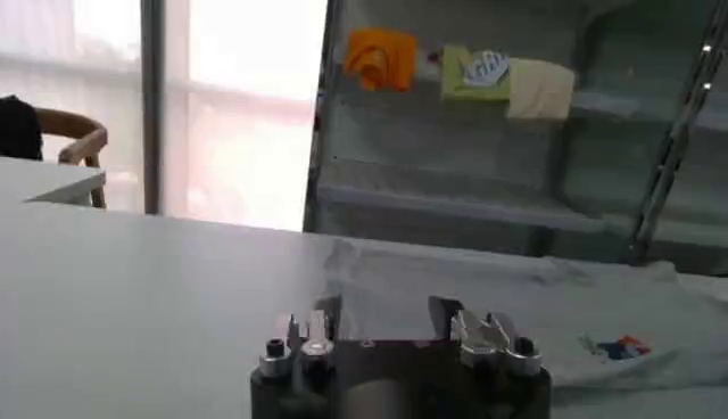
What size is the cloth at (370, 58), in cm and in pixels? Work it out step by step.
Actual size ≈ 17.7 cm
Edges: (346, 56), (414, 63)
Size in pixels = √((414 − 346)² + (63 − 56)²) = 68 px
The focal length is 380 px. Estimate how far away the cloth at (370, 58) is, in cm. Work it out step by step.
Depth = focal length × actual size ÷ size in pixels = 380 × 17.7 ÷ 68 = 98.9 cm
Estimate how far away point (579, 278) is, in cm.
52.6
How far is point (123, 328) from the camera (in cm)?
28.8
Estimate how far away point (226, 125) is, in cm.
155.5
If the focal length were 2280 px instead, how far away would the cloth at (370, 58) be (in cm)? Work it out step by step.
Depth = focal length × actual size ÷ size in pixels = 2280 × 17.7 ÷ 68 = 593.5 cm
